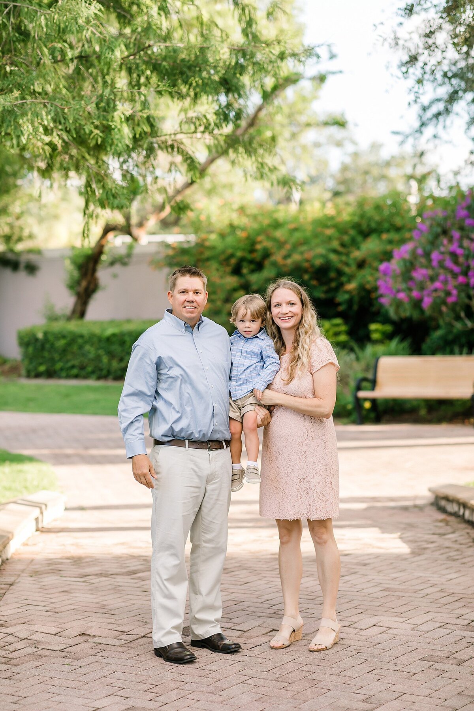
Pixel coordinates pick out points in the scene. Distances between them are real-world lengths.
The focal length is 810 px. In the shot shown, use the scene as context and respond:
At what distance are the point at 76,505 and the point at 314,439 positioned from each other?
4091mm

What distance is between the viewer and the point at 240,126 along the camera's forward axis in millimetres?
7484

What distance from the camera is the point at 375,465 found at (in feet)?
30.9

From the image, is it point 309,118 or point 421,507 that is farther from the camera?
point 309,118

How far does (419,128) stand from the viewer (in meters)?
8.29

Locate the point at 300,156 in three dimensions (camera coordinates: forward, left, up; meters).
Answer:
(22.56, -1.75, 5.51)

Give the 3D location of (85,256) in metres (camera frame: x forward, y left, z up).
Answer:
(22.47, 4.17, 2.73)

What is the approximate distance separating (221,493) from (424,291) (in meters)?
9.87

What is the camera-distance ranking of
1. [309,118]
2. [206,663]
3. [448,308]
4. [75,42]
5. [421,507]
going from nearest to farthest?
[206,663] → [75,42] → [421,507] → [448,308] → [309,118]

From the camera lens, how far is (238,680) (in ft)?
12.3

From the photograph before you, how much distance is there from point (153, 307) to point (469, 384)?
11.3 metres

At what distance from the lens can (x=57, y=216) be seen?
1345 inches

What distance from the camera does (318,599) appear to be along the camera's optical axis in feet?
16.5

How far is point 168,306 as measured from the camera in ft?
66.3

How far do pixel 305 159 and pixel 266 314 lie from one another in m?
19.0

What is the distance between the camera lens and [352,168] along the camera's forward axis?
57.8 meters

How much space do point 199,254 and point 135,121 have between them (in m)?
12.9

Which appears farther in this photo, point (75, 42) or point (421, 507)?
point (421, 507)

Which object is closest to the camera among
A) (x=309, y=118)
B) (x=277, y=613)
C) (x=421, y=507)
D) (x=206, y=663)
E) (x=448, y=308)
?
(x=206, y=663)

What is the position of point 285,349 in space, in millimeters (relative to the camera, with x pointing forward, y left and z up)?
(4383, -261, 33)

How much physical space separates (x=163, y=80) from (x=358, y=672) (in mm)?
4550

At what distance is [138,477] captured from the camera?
407 centimetres

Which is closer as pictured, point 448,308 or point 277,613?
point 277,613
